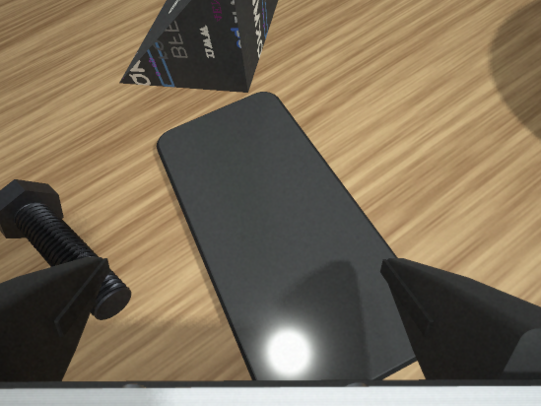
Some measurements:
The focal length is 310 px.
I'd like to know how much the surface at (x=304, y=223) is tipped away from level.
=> ~0°
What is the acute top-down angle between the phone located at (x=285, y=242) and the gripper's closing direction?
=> ~65°
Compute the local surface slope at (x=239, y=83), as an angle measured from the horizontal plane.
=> ~90°
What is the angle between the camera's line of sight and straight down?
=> ~30°
